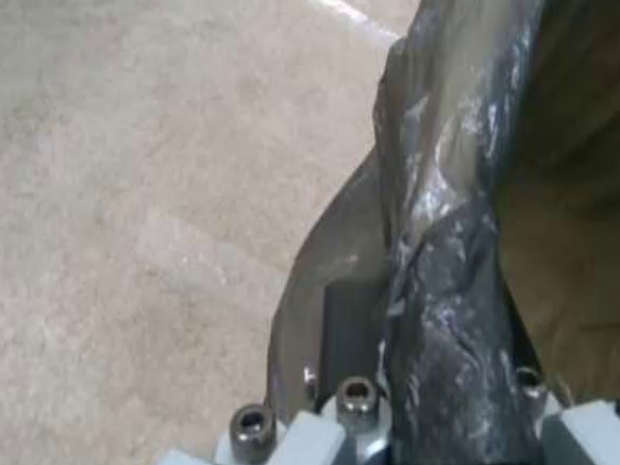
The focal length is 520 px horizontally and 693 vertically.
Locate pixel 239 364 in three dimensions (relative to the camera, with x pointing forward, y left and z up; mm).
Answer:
(451, 59, -86)

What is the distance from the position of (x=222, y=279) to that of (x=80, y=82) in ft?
0.74

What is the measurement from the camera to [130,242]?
480mm

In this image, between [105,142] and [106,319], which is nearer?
[106,319]

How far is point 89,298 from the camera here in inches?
17.48

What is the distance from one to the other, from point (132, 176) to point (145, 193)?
0.02 metres

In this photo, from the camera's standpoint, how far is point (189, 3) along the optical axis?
0.67 metres

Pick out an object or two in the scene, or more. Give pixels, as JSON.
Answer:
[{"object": "folded bag", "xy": [455, 378]}]

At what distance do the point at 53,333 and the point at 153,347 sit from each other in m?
0.08

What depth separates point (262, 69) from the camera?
25.38 inches

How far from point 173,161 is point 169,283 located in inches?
4.36

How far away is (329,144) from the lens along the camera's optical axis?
2.027 feet

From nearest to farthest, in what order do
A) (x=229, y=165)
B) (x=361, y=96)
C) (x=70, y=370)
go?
1. (x=70, y=370)
2. (x=229, y=165)
3. (x=361, y=96)

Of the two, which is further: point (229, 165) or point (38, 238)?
point (229, 165)

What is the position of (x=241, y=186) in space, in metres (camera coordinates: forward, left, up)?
(0.548, 0.069, 0.035)

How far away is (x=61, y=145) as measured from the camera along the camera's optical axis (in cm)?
51.1

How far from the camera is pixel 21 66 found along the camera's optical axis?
1.778 feet

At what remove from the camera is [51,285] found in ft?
1.45
